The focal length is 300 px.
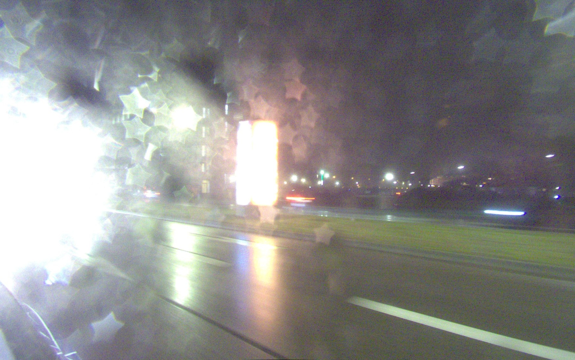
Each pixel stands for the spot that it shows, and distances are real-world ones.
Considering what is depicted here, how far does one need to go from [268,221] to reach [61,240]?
6.72 m

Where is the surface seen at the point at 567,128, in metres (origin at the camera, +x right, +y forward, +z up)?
(14.99, 15.72, 2.59)

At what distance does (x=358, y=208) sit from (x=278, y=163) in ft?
53.8

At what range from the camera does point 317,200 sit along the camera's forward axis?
19.2m

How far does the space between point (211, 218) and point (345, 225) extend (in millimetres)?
5553

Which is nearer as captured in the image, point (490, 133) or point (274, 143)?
point (274, 143)

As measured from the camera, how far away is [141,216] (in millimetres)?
14690

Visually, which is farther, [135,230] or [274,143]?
[274,143]

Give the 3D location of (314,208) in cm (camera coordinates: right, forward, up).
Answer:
(200, 1882, -180)

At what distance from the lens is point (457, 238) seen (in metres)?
7.48

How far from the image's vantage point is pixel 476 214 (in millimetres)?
19826

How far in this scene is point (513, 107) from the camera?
62.3 feet

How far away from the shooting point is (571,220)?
427 inches

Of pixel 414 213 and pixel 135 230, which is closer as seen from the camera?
pixel 135 230

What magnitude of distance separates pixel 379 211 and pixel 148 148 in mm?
56547

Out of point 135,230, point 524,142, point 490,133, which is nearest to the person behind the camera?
point 135,230

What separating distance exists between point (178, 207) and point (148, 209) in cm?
236

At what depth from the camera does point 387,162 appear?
74.8 ft

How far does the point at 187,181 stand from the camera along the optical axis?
211 ft

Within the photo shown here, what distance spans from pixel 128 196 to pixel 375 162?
2137 inches

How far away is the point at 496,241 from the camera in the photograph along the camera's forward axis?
6881 millimetres

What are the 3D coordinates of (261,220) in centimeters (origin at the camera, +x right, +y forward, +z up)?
(-86, 1191, -160)

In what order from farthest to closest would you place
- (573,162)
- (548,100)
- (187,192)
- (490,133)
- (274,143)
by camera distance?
(187,192) → (490,133) → (548,100) → (573,162) → (274,143)
